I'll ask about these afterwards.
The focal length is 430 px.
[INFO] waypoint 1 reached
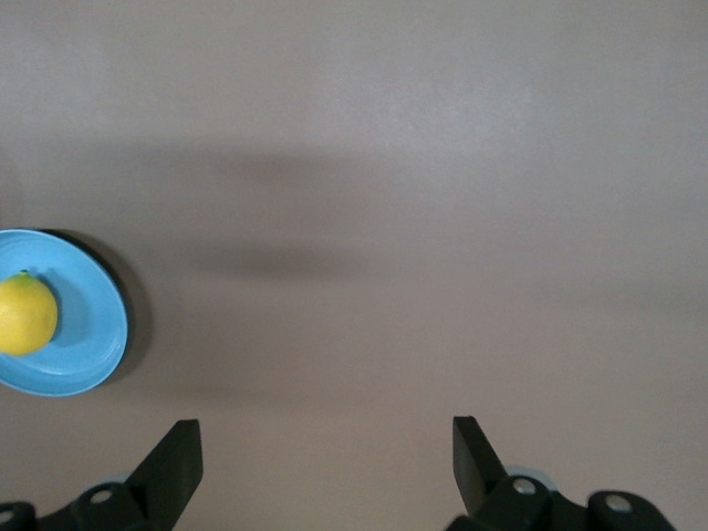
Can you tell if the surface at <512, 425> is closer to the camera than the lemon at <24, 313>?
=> No
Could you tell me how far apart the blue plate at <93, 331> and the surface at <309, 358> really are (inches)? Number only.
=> 9.9
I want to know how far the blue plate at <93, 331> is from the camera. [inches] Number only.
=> 19.3
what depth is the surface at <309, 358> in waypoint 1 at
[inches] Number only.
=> 19.8
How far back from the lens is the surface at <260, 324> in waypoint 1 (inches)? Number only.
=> 19.4
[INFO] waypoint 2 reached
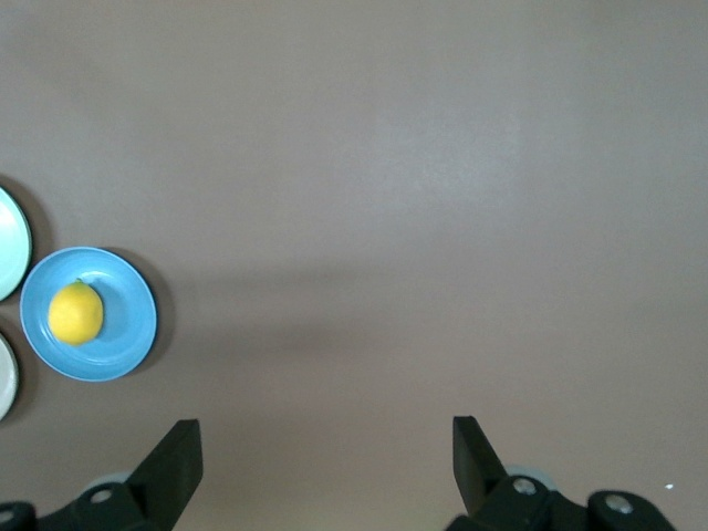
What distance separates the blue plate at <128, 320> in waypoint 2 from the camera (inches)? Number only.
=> 24.6
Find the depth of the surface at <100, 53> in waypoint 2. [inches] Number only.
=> 23.0
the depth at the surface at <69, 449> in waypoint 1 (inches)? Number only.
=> 21.7
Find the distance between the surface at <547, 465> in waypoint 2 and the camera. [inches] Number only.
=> 25.2
